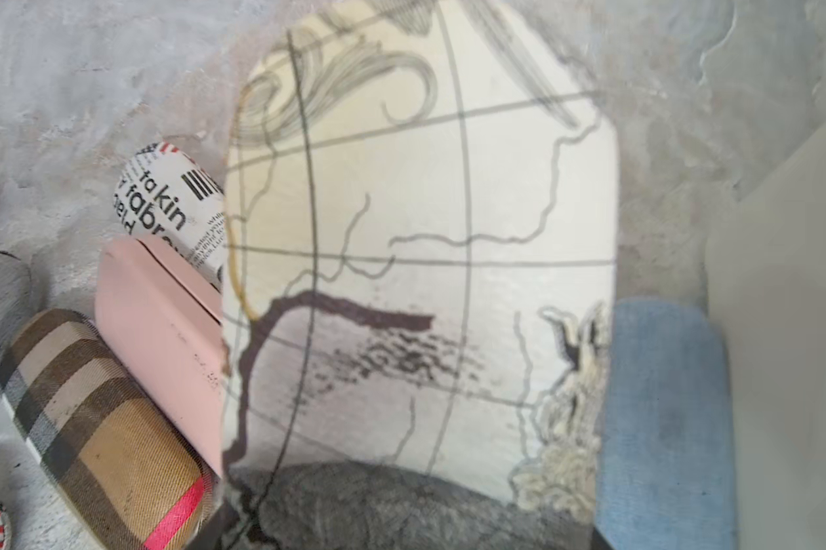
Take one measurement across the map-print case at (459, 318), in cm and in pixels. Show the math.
Real size ≈ 5.8 cm
Opposite edges: (223, 304), (608, 327)
Size in the image = √((608 − 223)² + (327 − 304)²) = 386 px
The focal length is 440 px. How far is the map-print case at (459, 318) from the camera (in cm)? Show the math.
Distance = focal length × real size / size in the image = 440 × 5.8 / 386 = 6.6 cm
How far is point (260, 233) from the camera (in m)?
0.066
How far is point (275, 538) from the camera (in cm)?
7.1
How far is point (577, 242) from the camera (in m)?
0.061
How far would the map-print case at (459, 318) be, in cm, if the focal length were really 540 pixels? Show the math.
Distance = focal length × real size / size in the image = 540 × 5.8 / 386 = 8.1 cm
